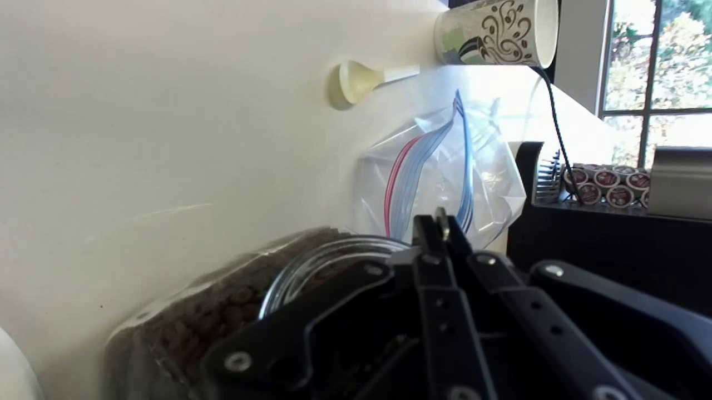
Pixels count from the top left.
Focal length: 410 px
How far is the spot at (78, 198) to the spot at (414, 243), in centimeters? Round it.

17 centimeters

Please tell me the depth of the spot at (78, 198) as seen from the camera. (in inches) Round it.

8 inches

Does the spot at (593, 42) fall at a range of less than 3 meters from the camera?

Nope

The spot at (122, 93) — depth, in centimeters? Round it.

21 centimeters

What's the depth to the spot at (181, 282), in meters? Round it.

0.25 meters

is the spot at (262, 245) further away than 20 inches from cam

Nope

